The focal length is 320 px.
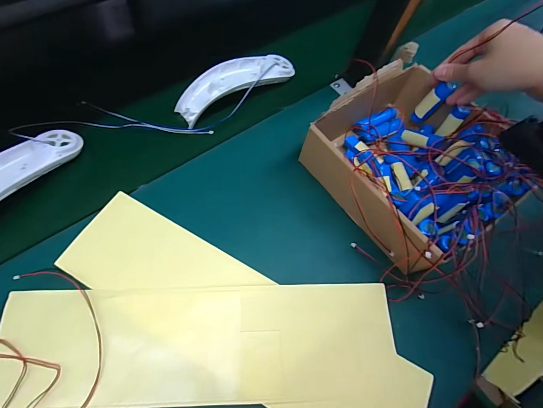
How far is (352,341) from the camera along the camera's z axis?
345mm

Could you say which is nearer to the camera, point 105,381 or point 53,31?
point 105,381

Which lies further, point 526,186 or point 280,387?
point 526,186

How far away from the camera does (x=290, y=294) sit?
0.353 metres

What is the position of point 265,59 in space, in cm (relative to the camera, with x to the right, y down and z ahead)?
(-1.2, -22.4, 49.6)

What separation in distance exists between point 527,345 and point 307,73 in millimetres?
759

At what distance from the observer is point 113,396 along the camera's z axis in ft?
0.942

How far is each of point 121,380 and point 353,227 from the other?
0.991ft

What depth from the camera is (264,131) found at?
0.436m

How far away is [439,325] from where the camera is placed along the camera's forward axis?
0.369 m

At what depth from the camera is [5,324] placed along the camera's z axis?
291mm

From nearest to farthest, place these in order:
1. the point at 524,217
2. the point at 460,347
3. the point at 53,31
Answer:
the point at 460,347 → the point at 524,217 → the point at 53,31

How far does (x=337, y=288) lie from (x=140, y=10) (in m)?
1.349

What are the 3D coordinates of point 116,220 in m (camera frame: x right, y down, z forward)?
(-0.184, 0.019, 0.357)

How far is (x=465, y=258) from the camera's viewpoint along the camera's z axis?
32.5 centimetres

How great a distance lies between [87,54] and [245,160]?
140.3 centimetres

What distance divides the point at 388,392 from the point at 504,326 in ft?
0.489

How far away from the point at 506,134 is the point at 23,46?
5.256ft

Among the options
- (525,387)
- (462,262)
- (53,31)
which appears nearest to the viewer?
(462,262)

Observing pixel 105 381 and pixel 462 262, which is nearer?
pixel 105 381

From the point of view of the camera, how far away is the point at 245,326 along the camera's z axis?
33.4 cm

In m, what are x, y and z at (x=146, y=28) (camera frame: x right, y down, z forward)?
(-0.526, -0.731, 1.275)

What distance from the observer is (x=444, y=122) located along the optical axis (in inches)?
17.76
